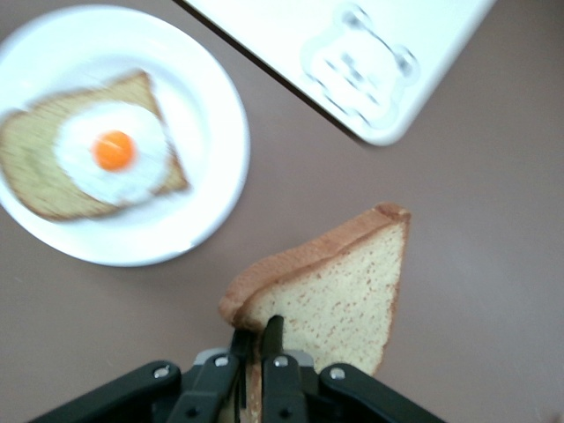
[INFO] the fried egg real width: 3.6 inches.
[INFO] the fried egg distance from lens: 11.3 inches.
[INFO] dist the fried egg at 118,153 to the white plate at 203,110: 3.5 inches.
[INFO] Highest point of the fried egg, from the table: 2.1 inches.
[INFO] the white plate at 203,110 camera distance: 12.8 inches.
